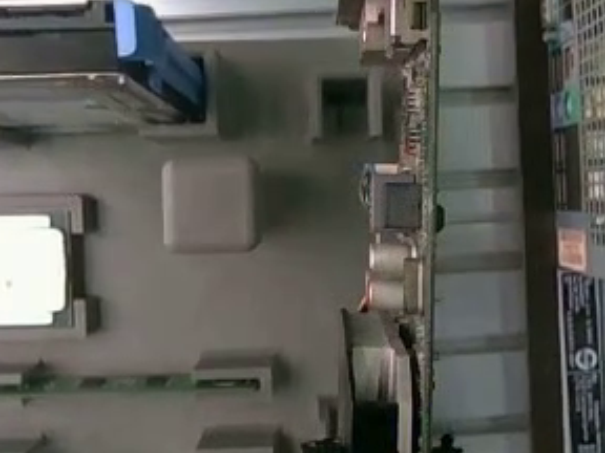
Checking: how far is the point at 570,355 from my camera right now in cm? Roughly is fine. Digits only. 38
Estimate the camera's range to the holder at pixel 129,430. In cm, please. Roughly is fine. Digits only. 40
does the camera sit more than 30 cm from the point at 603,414 Yes.
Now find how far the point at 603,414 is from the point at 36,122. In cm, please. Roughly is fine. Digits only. 28
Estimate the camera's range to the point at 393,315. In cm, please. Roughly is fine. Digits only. 15
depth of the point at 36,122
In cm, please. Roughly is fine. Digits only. 35
